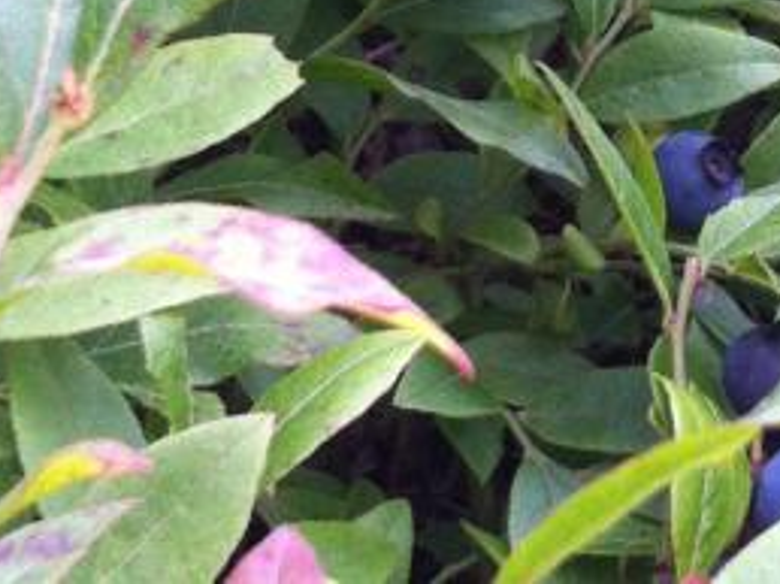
Q: Compute the depth of the red-tinged leaf at 252,264 in camera coordinates.
[1] 45 cm
[2] 22 cm
[3] 95 cm
A: [2]
Q: Would you say point 458,255 or point 161,128 is farther from the camera?
[1] point 161,128
[2] point 458,255
A: [2]
Q: distance from point 524,343 to the red-tinged leaf at 252,264?
[1] 22 cm
[2] 3 cm
[3] 5 cm
[4] 11 cm
A: [4]
Q: What's the depth of point 524,343 in this frame?
[1] 22 cm
[2] 32 cm
A: [2]
Q: I want to know how far point 95,246 is from the camera.
[1] 38 cm
[2] 22 cm
A: [2]
Q: How distant is point 161,128 from point 95,246?
[1] 3 cm
[2] 5 cm
[3] 1 cm
[4] 2 cm
A: [2]
